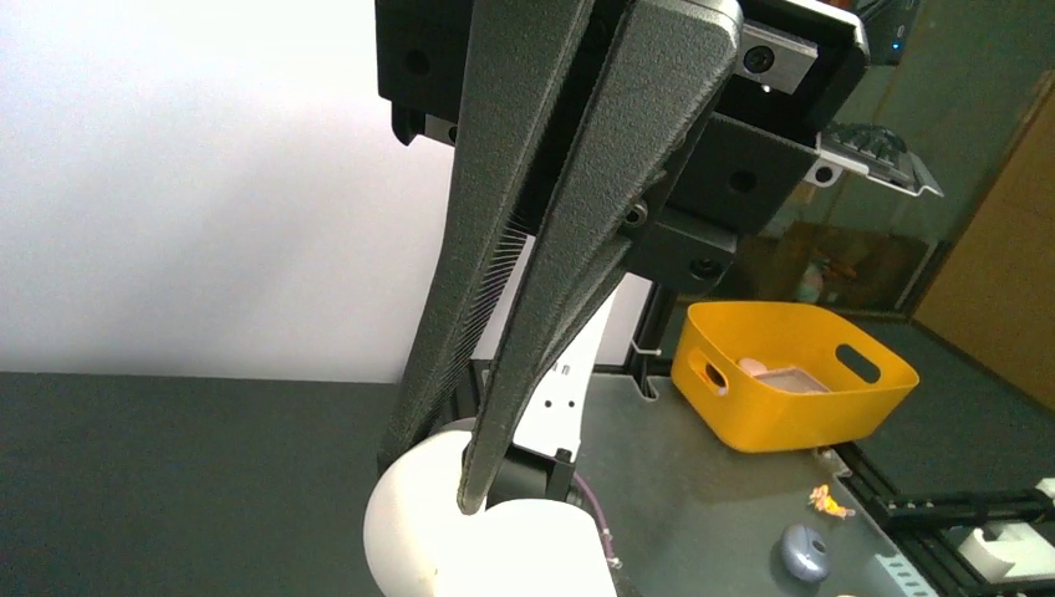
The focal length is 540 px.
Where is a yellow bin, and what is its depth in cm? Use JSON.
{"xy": [789, 335], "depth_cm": 88.6}
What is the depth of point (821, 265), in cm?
317.1
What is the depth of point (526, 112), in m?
0.09
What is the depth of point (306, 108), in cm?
55.7
